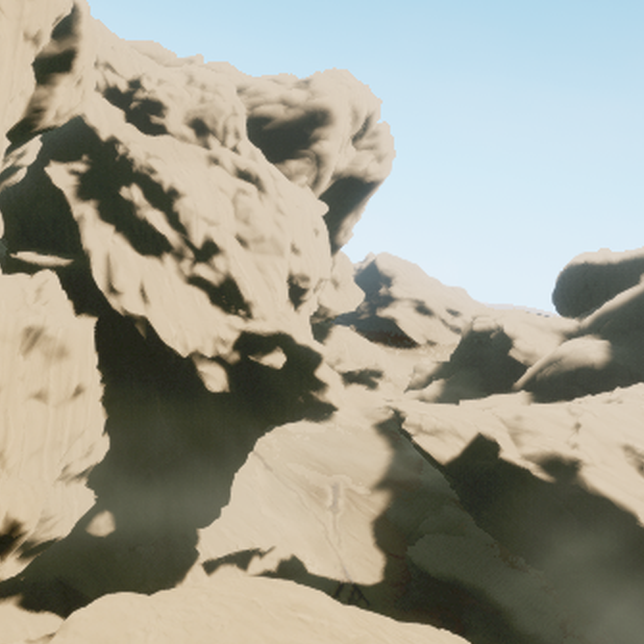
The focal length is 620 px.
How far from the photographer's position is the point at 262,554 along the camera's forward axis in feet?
189

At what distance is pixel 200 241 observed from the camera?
168ft

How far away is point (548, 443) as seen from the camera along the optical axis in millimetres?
48939

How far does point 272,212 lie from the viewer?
185 feet

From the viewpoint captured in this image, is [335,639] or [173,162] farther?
[173,162]

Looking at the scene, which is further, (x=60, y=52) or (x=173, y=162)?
(x=173, y=162)

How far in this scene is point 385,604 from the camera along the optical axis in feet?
192

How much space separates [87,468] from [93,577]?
26.6ft

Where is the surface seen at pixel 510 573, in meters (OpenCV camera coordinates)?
(16.24, 21.60, 56.30)

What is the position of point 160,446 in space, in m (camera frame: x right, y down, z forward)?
(-11.69, 8.78, 44.67)

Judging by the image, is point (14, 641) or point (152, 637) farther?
point (14, 641)

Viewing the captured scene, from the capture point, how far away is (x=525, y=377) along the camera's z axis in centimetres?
8003

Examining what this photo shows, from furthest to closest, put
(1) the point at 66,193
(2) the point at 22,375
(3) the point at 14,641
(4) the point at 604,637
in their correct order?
(1) the point at 66,193 > (4) the point at 604,637 > (3) the point at 14,641 > (2) the point at 22,375

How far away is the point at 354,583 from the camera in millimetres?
60810

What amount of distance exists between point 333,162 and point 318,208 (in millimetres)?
10582

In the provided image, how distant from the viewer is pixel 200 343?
4620cm

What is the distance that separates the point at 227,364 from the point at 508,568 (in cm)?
3177

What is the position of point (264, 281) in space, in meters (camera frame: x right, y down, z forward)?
(-4.99, -3.61, 51.86)

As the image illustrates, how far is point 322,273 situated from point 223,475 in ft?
72.6

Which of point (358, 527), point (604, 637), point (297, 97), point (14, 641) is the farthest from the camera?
point (297, 97)

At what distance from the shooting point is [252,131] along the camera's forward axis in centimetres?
7328

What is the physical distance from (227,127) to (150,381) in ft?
94.1

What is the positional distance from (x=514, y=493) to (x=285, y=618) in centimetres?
2783
